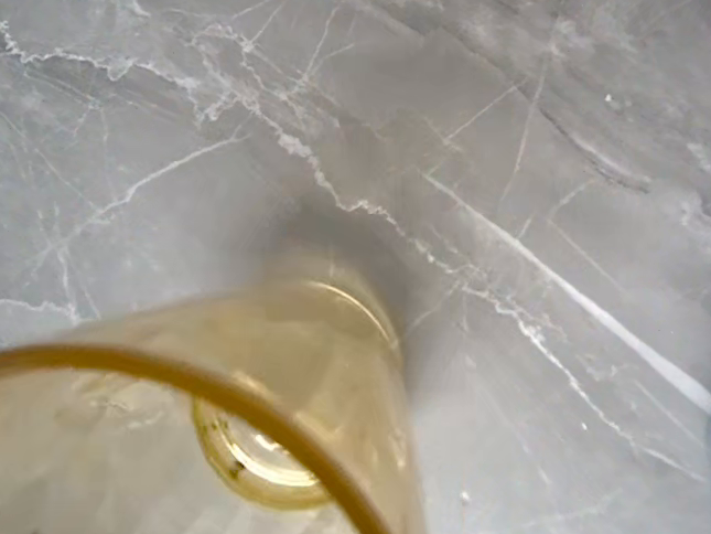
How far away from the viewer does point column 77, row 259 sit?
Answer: It's roughly 25.4 cm from the lens.
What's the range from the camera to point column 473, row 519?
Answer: 22.4 cm, roughly.
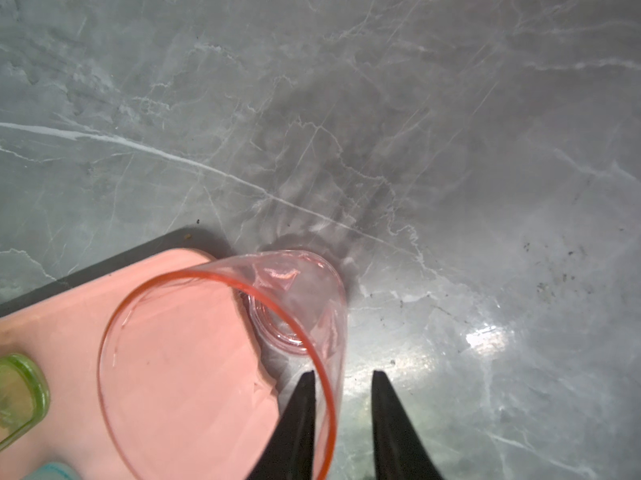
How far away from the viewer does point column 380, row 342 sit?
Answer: It's roughly 16.8 cm from the lens.
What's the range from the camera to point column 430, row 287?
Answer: 15.7 cm, roughly.
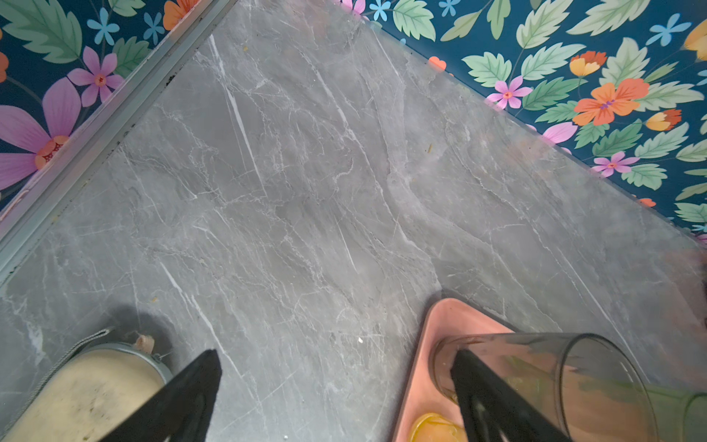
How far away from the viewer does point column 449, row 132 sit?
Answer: It's roughly 37.8 cm from the lens.
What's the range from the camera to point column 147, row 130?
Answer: 25.9 cm, roughly.
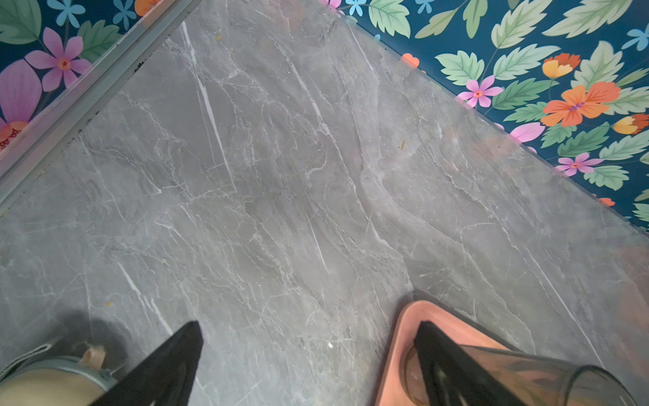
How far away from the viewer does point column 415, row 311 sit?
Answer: It's roughly 25.8 cm from the lens.
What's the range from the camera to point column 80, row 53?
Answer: 26.0 cm, roughly.
